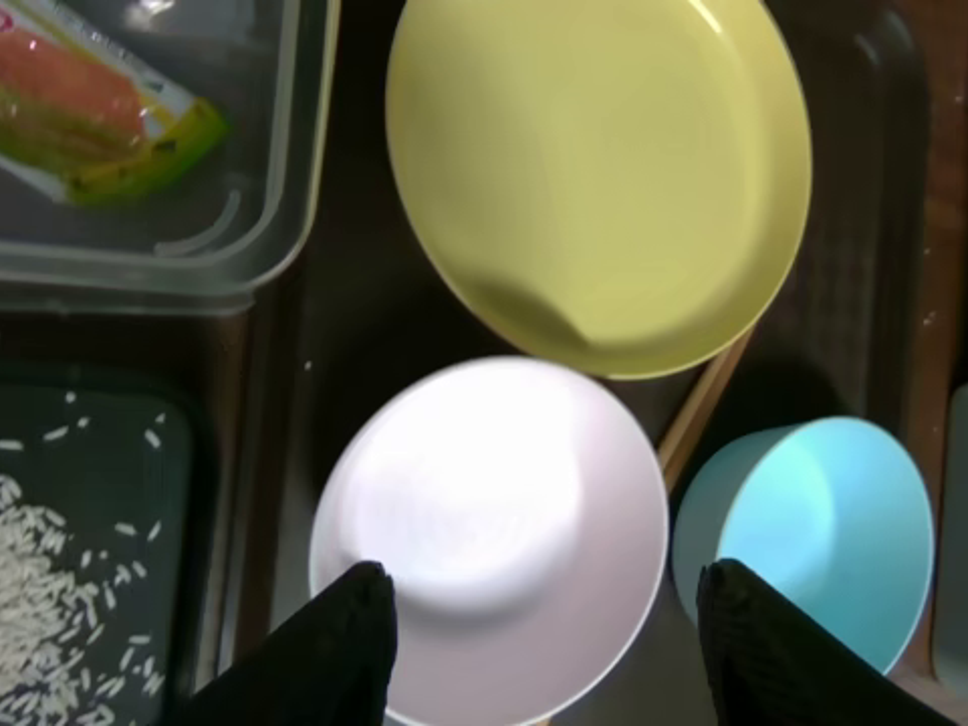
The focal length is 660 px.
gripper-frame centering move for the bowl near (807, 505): 12.8 centimeters to the right, 12.7 centimeters down
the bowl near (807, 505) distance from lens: 31.4 centimeters
